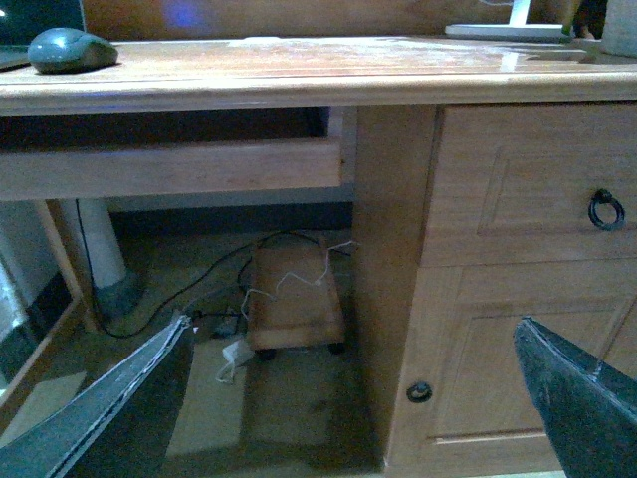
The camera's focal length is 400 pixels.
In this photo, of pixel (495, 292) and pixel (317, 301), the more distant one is pixel (317, 301).
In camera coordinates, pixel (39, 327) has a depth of 41 in.
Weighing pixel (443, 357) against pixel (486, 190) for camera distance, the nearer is pixel (486, 190).
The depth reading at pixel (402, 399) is 25 in.
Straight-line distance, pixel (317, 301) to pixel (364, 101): 33 in.
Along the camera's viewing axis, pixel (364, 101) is 14 in out.
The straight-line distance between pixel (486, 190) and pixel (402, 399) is 15 in.
